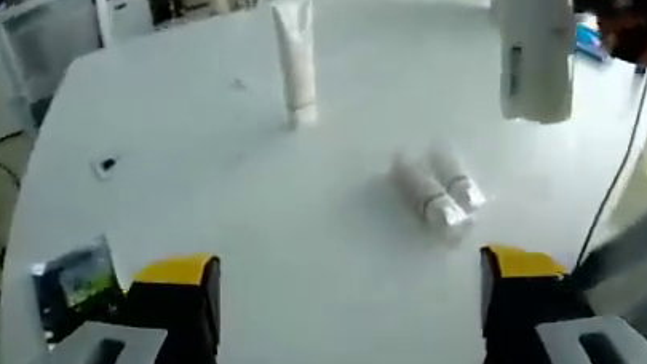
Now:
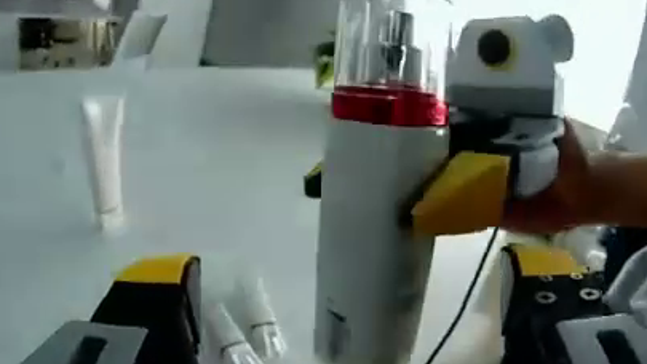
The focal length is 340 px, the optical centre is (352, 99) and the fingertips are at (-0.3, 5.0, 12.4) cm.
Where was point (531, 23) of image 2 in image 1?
out of view
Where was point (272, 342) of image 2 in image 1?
[467, 193]
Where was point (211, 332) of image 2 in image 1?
[409, 193]
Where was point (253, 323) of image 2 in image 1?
[450, 179]
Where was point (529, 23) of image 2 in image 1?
out of view
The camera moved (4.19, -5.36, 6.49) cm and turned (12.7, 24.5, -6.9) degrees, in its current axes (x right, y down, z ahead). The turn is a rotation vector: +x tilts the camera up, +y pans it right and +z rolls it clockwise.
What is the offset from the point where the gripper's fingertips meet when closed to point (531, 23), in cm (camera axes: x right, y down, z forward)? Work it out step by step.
Match in image 1: out of view, so can't triangulate
Estimated depth ≈ 18.6 cm
Right of the camera ≈ 11.0 cm
Down from the camera ≈ -4.7 cm
From the fingertips = (right, down, depth) - fingertips = (11.0, -4.7, 18.6) - (-0.3, 5.0, 12.4) = (11.3, -9.7, 6.2) cm
Would the fingertips close on that exact spot? no
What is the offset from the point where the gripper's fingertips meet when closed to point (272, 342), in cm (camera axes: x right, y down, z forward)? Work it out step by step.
Match in image 1: (467, 193)
Lens distortion: too large to triangulate
Estimated depth ≈ 25.5 cm
Right of the camera ≈ -7.6 cm
Down from the camera ≈ 23.1 cm
From the fingertips = (right, down, depth) - fingertips = (-7.6, 23.1, 25.5) - (-0.3, 5.0, 12.4) = (-7.3, 18.1, 13.1) cm
Would the fingertips close on that exact spot? no
